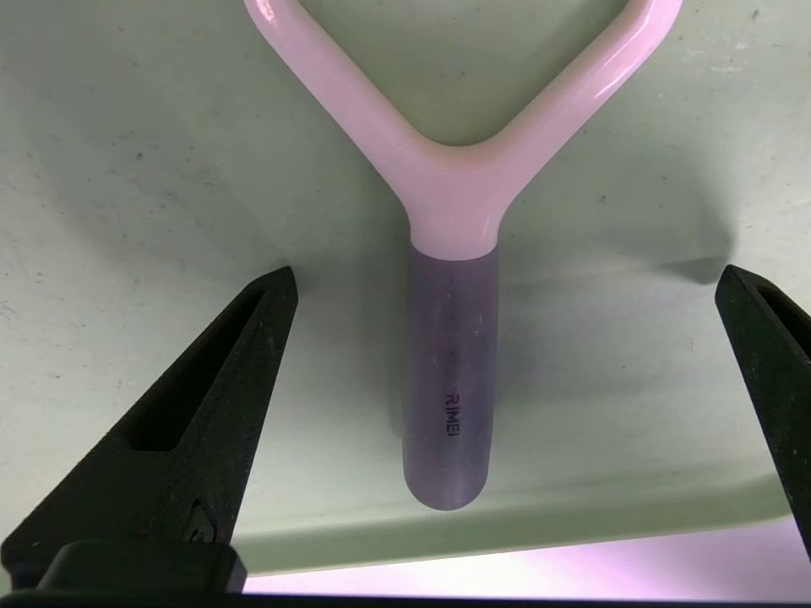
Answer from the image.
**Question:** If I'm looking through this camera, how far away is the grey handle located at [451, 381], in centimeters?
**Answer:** around 12.0 centimeters

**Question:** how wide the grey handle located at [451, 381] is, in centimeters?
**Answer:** around 2.0 centimeters

